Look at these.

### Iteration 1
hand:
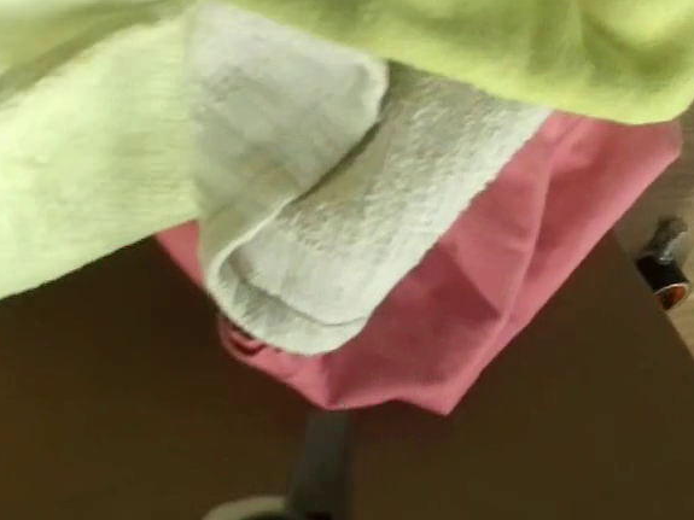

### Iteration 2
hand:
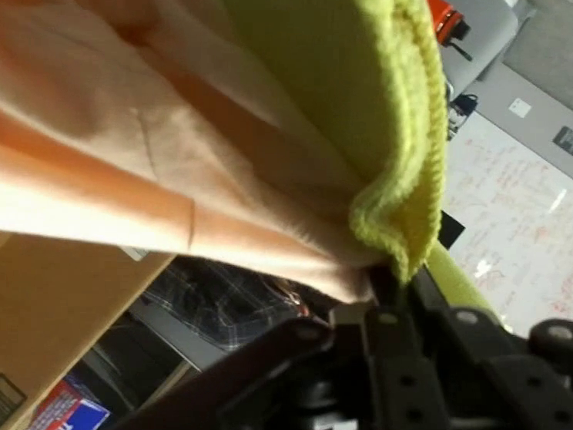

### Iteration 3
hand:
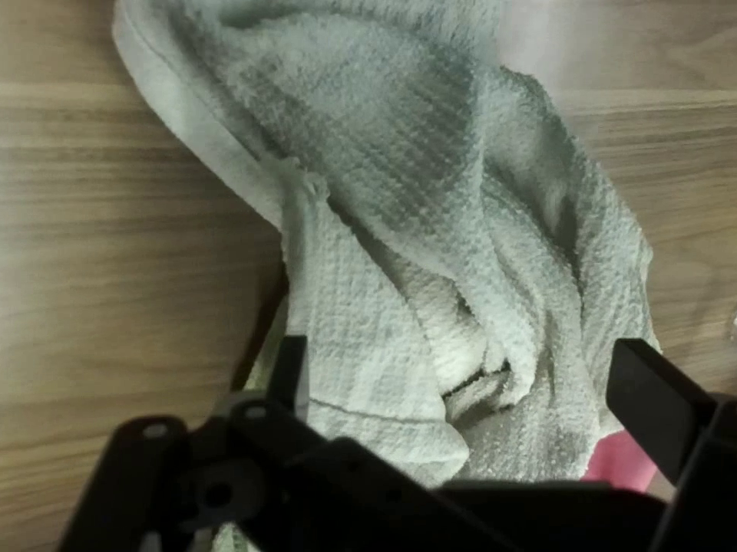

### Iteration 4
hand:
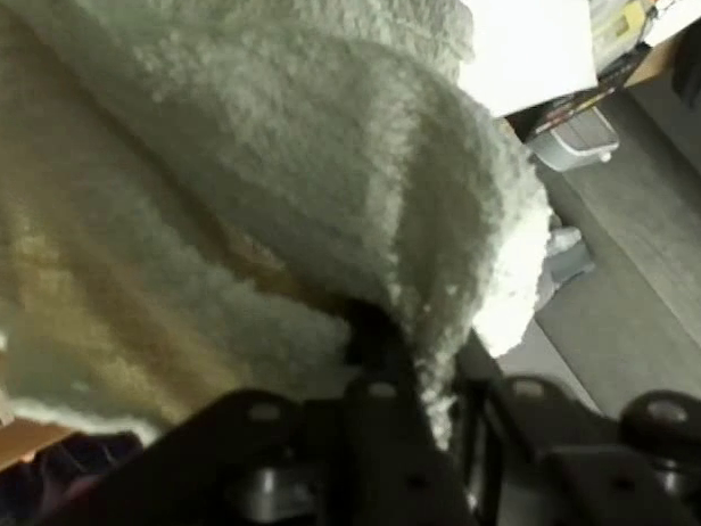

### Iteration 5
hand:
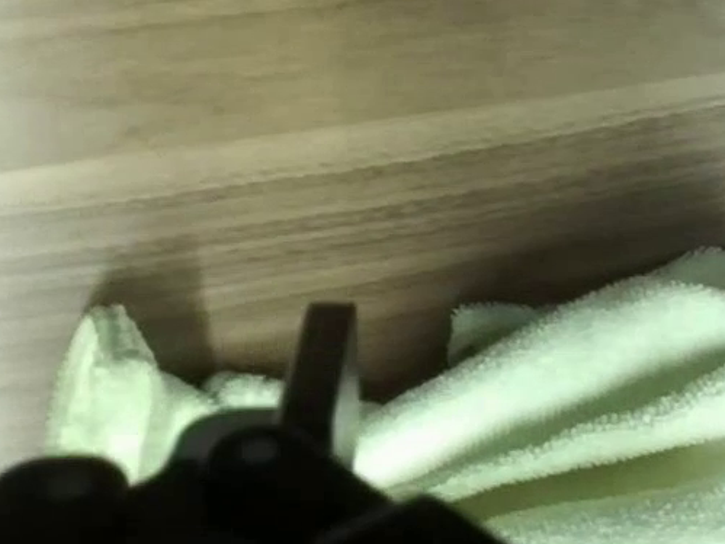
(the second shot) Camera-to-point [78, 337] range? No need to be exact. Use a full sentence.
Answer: Measured from the camera, point [78, 337] is 552 mm away.

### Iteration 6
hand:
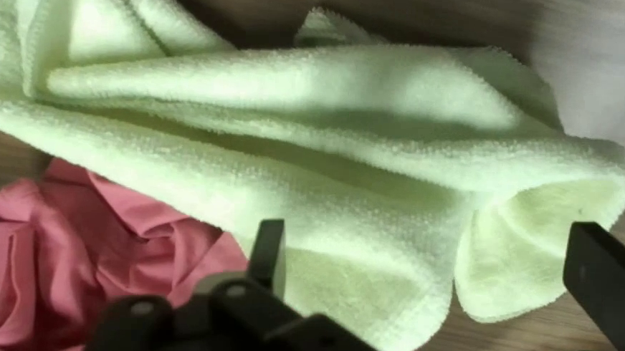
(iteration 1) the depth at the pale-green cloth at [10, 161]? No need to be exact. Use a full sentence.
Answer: The depth at the pale-green cloth at [10, 161] is 242 mm.
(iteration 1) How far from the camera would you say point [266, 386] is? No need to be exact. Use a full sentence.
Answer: The camera is separated from point [266, 386] by 351 mm.
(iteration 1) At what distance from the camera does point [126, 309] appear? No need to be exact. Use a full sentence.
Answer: From where the picture was taken, point [126, 309] is about 370 mm away.
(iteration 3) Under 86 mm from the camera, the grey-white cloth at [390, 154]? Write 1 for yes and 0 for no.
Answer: 0
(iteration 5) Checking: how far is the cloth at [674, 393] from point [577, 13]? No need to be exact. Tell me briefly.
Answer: Straight-line distance, the cloth at [674, 393] to point [577, 13]: 107 mm.
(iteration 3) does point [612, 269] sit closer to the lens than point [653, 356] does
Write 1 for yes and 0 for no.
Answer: 0
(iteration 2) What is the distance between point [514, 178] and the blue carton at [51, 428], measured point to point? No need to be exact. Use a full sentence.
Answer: Point [514, 178] and the blue carton at [51, 428] are 2824 mm apart.
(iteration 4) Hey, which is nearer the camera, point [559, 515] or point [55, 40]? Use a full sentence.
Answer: Between point [559, 515] and point [55, 40], the one closer to the camera is point [559, 515].
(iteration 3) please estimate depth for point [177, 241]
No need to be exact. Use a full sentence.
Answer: Seen from the camera, point [177, 241] lies at a depth of 211 mm.
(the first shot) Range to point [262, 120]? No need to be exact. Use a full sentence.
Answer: Point [262, 120] appears at a camera distance of 261 mm.
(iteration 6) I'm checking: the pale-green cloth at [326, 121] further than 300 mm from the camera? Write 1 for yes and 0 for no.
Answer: 0
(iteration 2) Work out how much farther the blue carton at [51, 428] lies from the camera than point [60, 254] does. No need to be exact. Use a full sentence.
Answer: Subtracting the depth of point [60, 254] from that of the blue carton at [51, 428] gives 196 mm.
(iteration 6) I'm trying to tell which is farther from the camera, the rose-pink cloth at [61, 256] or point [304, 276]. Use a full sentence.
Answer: Ranking the rose-pink cloth at [61, 256] and point [304, 276] by depth, the farther comes out as the rose-pink cloth at [61, 256].
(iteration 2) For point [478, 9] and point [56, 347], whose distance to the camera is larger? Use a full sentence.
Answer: Of the pair point [478, 9] and point [56, 347], the one farther out is point [478, 9].
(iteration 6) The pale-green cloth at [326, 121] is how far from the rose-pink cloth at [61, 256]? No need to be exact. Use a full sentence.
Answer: Between the rose-pink cloth at [61, 256] and the pale-green cloth at [326, 121], the distance is 150 mm.
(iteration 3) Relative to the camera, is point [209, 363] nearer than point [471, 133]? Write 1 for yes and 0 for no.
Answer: 0
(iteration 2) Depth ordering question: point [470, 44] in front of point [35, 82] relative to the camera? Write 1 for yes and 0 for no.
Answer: 0
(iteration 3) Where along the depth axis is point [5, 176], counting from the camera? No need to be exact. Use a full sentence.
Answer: Along the camera's viewing axis, point [5, 176] is 176 mm out.
